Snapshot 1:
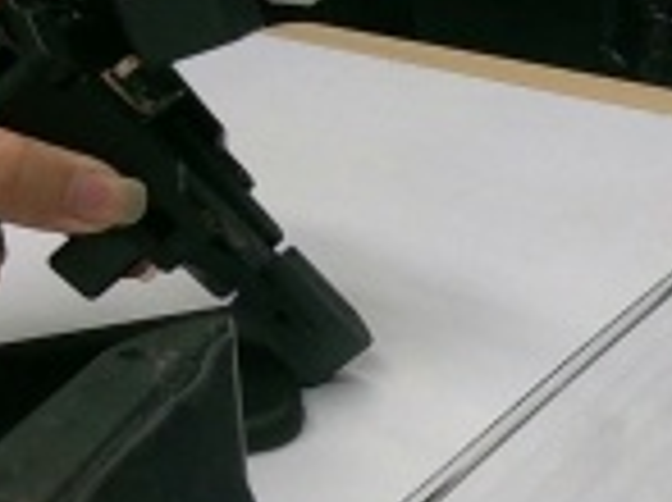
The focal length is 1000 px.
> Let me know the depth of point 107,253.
That's 29.4 cm.
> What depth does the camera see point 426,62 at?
Around 71.6 cm.
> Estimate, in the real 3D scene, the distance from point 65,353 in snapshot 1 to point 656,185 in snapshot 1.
Just about 25.6 cm.
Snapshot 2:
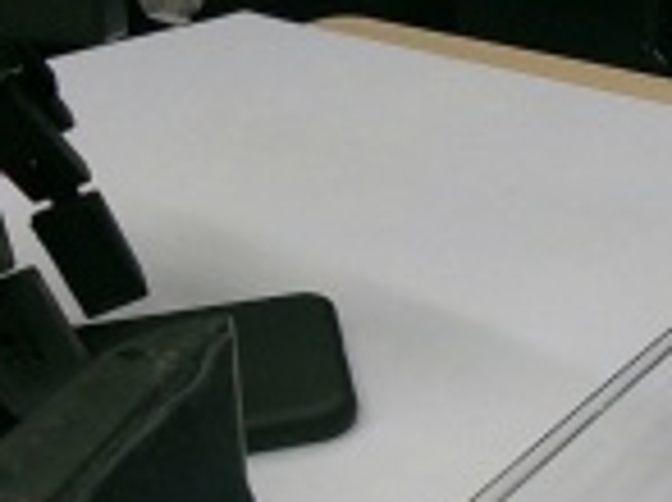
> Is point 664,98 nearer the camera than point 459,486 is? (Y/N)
N
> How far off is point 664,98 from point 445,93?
Around 14.0 cm.
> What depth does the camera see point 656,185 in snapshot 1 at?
About 43.6 cm from the camera.
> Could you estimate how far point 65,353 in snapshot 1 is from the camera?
34.5 cm from the camera.
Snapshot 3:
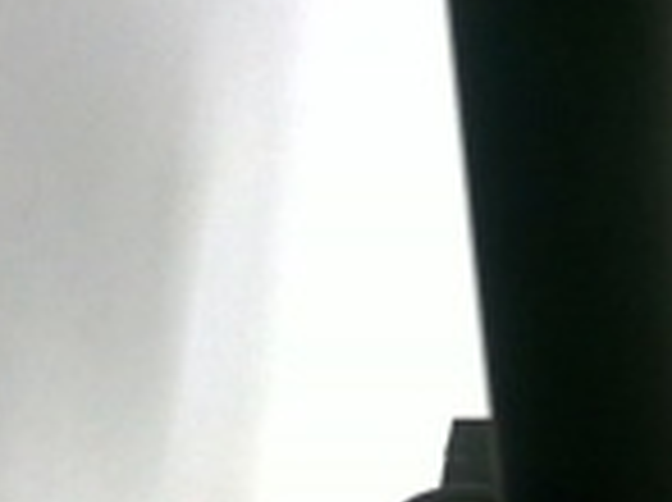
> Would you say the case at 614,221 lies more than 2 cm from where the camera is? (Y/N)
Y
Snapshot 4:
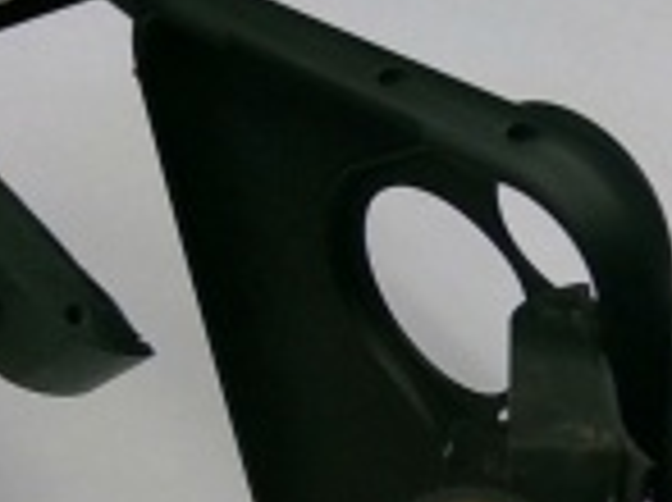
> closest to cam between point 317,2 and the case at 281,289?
Closer: the case at 281,289
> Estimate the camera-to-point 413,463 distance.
14.5 cm.
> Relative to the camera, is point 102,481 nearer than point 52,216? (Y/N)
Y
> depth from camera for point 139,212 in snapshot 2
Its depth is about 46.4 cm.
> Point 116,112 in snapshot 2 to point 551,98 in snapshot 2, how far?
I get 24.1 cm.
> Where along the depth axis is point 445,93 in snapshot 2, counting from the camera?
It's roughly 57.4 cm from the lens.
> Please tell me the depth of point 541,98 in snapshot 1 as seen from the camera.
55.7 cm or so.
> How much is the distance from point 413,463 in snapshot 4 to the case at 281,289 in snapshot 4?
It comes to 3.2 cm.
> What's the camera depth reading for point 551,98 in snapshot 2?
Estimated at 55.3 cm.
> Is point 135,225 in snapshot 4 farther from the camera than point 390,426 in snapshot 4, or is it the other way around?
point 135,225 in snapshot 4
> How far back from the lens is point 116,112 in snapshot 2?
It's roughly 59.2 cm from the lens.
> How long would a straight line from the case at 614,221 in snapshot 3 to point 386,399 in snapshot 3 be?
Somewhere around 22.8 cm.
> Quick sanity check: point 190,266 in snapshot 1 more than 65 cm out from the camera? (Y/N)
N
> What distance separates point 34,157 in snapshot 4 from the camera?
The depth is 47.2 cm.
